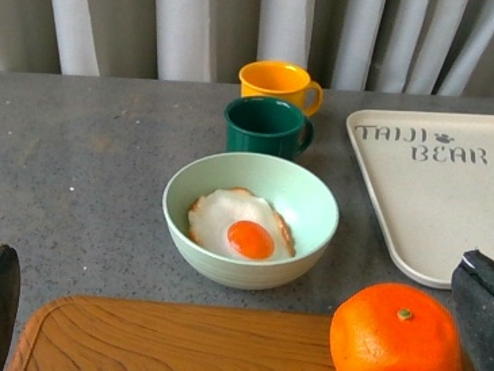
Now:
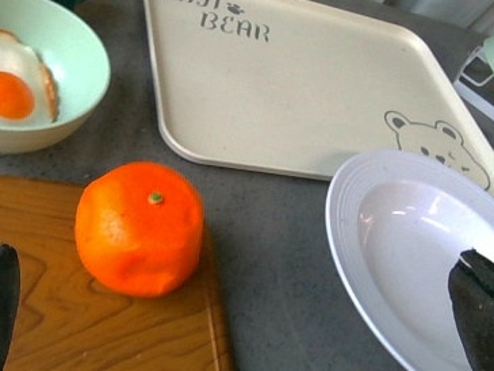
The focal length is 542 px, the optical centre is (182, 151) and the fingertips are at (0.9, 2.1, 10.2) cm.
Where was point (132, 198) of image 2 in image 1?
[382, 315]
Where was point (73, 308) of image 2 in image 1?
out of view
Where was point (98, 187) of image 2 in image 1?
[347, 309]
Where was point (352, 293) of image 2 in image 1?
out of view
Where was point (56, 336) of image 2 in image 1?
out of view
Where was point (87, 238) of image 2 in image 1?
[345, 357]
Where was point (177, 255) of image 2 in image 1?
[438, 369]
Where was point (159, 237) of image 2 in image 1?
[416, 351]
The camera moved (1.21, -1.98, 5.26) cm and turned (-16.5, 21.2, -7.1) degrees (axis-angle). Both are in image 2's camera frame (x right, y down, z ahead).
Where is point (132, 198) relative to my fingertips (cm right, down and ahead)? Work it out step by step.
In image 1: (382, 315)
Lens distortion: small
Corrected for the turn = (382, 315) rotated by (16.5, -21.2, 7.1) degrees = (158, 158)
Parallax in y = 158 - 198 = -40 px
Pixels from centre = 158 - 151 = 7 px
Depth = (focal length * move down - pixels from centre * move ahead) / parallax = (542 * (-1.98) - 7 * 5.26) / (-40) = (-1073.16 - 36.82) / (-40) = -1109.98 / (-40) = 27.7 cm
Right of the camera = (x - centre x) * depth / focal length = (132 - 182) * 27.7 / 542 = -2.6 cm
Down from the camera = (y - centre y) * depth / focal length = (198 - 151) * 27.7 / 542 = 2.4 cm
From the fingertips = (right, down, depth) - fingertips = (-2.6, 2.4, 27.7) - (0.9, 2.1, 10.2) = (-3.5, 0.3, 17.5) cm
Between the fingers? no
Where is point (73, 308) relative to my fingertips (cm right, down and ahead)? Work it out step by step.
In image 1: out of view, so can't triangulate
Depth by eye ~ 29.2 cm
Right of the camera = (x - centre x) * depth / focal length = (73 - 182) * 29.2 / 542 = -5.9 cm
Down from the camera = (y - centre y) * depth / focal length = (308 - 151) * 29.2 / 542 = 8.5 cm
From the fingertips = (right, down, depth) - fingertips = (-5.9, 8.5, 29.2) - (0.9, 2.1, 10.2) = (-6.8, 6.4, 19.0) cm
Between the fingers? no
